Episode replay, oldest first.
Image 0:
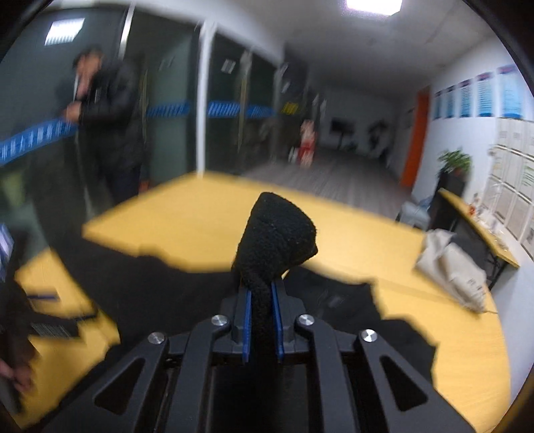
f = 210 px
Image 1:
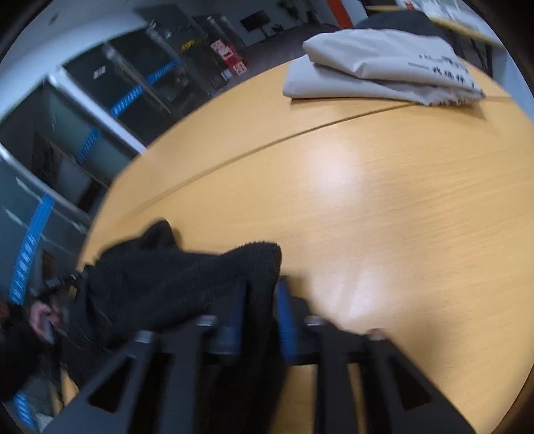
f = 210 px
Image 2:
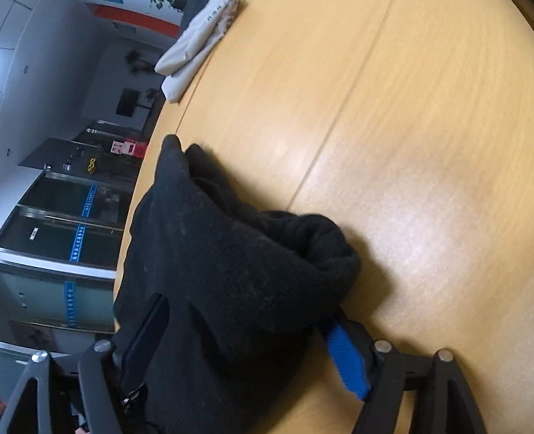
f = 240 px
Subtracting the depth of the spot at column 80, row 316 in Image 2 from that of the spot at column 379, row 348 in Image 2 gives -2105 millimeters.
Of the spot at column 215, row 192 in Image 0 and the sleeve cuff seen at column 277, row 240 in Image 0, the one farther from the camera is the spot at column 215, row 192 in Image 0.
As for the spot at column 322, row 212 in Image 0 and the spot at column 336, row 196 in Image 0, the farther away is the spot at column 336, row 196 in Image 0.
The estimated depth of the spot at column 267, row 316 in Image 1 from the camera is 107 millimeters.
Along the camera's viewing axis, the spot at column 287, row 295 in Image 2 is 95 millimeters out.
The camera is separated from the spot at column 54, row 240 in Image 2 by 2254 millimeters.
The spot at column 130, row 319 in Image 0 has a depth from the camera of 233 millimeters.
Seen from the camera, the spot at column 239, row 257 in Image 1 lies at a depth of 135 millimeters.
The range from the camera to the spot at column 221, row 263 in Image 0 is 432 millimeters.
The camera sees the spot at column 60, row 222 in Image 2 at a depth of 2542 millimeters.
